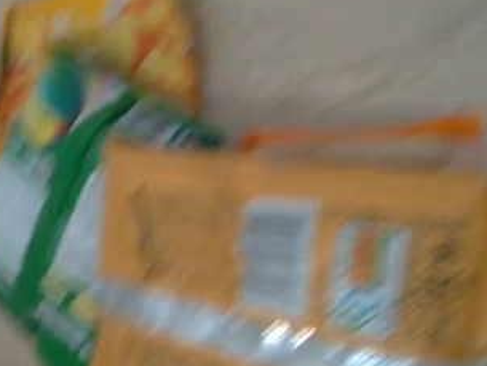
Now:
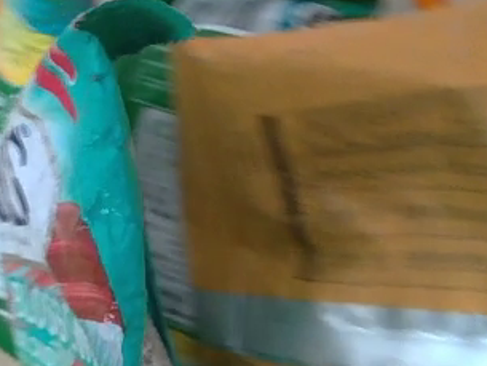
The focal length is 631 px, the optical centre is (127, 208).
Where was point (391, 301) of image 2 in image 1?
[177, 295]
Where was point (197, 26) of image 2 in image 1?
[129, 130]
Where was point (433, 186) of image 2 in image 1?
[202, 240]
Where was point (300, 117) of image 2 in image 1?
[153, 193]
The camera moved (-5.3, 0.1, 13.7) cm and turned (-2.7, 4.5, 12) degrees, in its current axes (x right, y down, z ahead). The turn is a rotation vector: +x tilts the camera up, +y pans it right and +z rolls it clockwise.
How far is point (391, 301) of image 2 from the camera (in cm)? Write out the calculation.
In image 1: (177, 295)
Lens distortion: small
With the camera's turn undone = (177, 295) rotated by (2.7, -4.5, -12) degrees = (141, 258)
Shift in x = 141 - 391 = -250 px
Pixels from centre = 141 - 127 = 14 px
Depth = (focal length × move right - pixels from centre × move ahead) / shift = (631 × (-5.3) - 14 × 13.7) / (-250) = (-3344.3 - 191.8) / (-250) = -3536.1 / (-250) = 14.1 cm
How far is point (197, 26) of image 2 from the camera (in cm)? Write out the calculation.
In image 1: (129, 130)
Lens distortion: small
With the camera's turn undone = (129, 130) rotated by (2.7, -4.5, -12) degrees = (60, 106)
Shift in x = 60 - 197 = -137 px
Pixels from centre = 60 - 127 = -67 px
Depth = (focal length × move right - pixels from centre × move ahead) / shift = (631 × (-5.3) - (-67) × 13.7) / (-137) = (-3344.3 - (-917.9)) / (-137) = -2426.4 / (-137) = 17.7 cm
